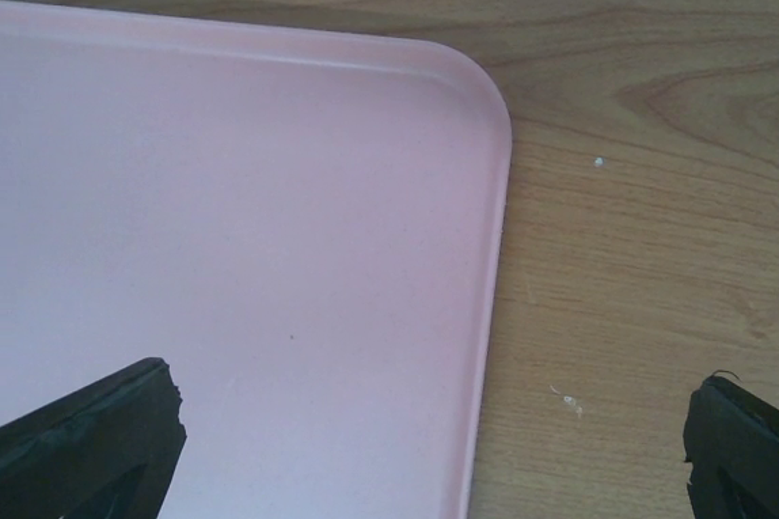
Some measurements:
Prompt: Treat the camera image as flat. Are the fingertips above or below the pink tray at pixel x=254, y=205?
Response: Below

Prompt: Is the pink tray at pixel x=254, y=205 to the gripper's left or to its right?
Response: Left

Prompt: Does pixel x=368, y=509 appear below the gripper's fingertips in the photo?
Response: Yes

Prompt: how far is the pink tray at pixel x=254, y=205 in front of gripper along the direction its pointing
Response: 10.4 centimeters

